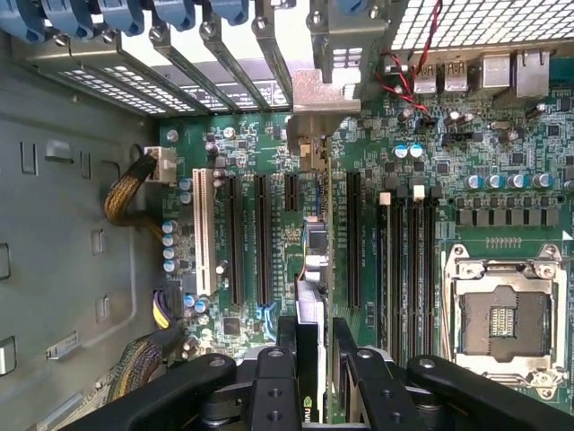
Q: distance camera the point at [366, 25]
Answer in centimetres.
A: 12.5 cm
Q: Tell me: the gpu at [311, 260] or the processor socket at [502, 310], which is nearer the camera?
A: The gpu
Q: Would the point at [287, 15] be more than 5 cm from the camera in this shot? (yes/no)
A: Yes
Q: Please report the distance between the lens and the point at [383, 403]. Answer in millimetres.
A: 84 mm
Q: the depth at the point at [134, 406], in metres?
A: 0.084 m
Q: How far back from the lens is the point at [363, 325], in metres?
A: 0.241 m
